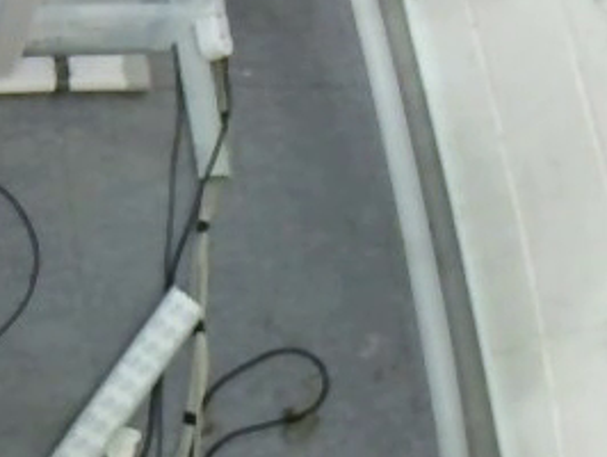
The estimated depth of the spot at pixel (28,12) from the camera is 1.0 m.
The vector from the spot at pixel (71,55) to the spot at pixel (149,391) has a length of 0.5 m.
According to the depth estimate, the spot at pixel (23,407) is 1.1 m from the camera.
